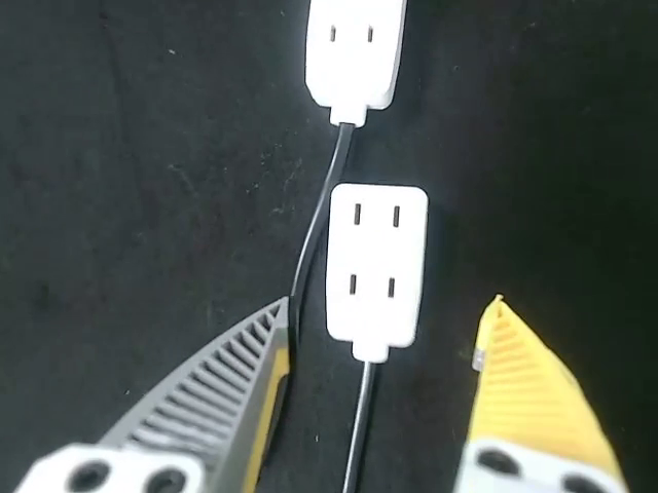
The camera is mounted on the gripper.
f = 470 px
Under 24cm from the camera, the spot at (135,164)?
Yes
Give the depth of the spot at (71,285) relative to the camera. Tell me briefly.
Looks like 17.7cm.
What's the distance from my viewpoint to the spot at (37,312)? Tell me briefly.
About 18.0cm from the camera.
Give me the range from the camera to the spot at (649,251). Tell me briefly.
14.1cm or so.
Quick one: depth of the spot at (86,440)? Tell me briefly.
About 17.6cm from the camera.
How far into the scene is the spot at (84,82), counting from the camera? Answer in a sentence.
I'd estimate 17.6cm.
